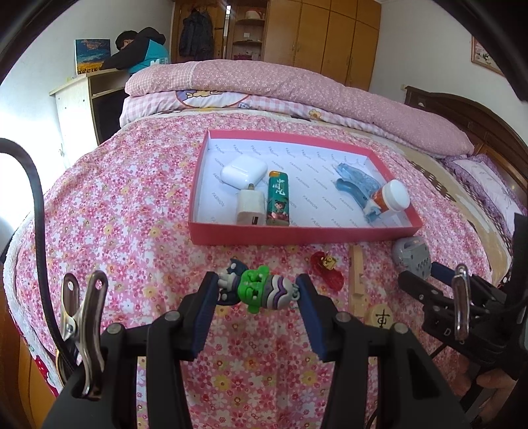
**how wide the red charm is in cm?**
roughly 1.9 centimeters

